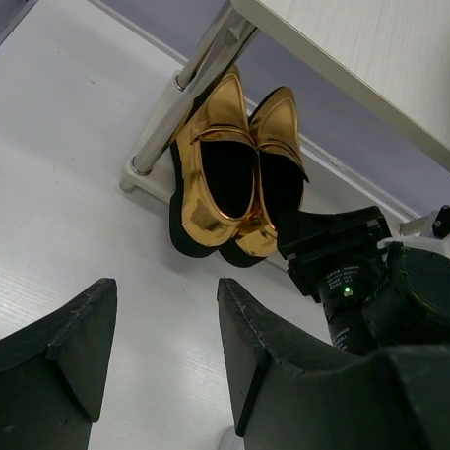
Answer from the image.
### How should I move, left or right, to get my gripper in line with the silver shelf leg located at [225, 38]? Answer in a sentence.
To line up with the silver shelf leg located at [225, 38], the gripper must shift right.

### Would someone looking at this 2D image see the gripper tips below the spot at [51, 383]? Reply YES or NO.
NO.

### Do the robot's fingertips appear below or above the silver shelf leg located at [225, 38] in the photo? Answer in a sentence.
The robot's fingertips appear below the silver shelf leg located at [225, 38] in the photo.

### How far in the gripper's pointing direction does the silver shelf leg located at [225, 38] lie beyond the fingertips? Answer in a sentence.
The approach depth from the fingertips to the silver shelf leg located at [225, 38] is about 213 mm.

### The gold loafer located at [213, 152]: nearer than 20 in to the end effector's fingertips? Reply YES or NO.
YES

